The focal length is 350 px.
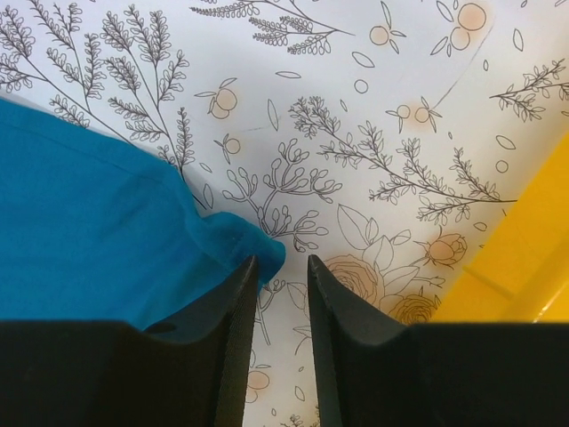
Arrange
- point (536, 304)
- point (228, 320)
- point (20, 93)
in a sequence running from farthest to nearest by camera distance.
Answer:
point (20, 93)
point (536, 304)
point (228, 320)

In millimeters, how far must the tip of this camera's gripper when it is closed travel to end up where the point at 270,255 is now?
17

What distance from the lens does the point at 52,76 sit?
0.15 meters

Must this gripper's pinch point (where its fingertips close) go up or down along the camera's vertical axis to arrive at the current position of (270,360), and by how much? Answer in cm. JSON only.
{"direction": "down", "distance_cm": 5.5}

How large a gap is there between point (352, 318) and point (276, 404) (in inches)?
5.19

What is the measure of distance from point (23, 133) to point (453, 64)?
19.4 cm

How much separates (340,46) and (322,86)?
0.02 meters

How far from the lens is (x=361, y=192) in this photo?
16.6cm

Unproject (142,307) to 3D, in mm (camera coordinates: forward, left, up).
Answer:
(168, 69, -43)

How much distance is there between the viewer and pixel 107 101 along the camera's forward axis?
0.15m

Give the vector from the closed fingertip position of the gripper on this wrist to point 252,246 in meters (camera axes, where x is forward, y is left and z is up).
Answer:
(0.013, 0.014, 0.005)

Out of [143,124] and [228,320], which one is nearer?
[228,320]

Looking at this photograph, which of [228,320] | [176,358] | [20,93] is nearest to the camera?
[176,358]

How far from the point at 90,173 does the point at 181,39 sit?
7.1 cm

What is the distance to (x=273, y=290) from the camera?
17.4 centimetres

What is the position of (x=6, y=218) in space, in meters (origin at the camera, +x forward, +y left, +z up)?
(0.158, 0.127, 0.000)

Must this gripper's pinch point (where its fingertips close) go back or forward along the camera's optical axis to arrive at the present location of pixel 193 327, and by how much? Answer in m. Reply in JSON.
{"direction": "back", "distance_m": 0.076}

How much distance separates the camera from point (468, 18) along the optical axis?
15.3 centimetres

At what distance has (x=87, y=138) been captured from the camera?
15.3cm

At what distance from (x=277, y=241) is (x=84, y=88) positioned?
0.359 ft

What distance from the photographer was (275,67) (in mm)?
153

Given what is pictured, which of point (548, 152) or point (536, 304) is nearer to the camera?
point (536, 304)

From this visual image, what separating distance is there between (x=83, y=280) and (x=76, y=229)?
2.5 centimetres

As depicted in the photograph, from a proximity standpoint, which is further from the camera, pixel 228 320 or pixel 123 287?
pixel 123 287

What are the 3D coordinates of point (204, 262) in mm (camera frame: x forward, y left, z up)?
(165, 38, -21)

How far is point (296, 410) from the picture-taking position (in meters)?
0.19

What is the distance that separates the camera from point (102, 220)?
0.523ft
